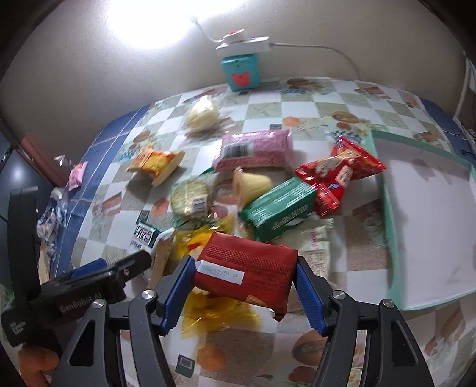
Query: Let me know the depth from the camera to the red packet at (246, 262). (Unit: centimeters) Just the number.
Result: 11.0
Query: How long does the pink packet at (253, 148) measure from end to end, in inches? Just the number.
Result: 3.6
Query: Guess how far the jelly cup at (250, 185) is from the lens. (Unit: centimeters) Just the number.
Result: 18.4
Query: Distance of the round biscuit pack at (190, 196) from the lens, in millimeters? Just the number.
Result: 210
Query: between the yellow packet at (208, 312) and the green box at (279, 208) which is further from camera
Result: green box
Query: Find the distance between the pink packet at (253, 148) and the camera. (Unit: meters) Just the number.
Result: 0.212
